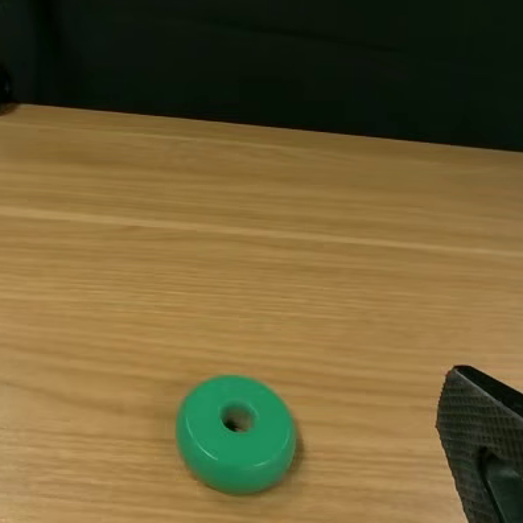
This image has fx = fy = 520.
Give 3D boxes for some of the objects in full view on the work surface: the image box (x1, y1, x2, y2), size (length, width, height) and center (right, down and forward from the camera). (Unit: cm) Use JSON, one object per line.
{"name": "green ring", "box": [176, 375, 296, 494], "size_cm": [5.4, 4.9, 2.2], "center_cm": [-1.4, 8.5, 25.7]}

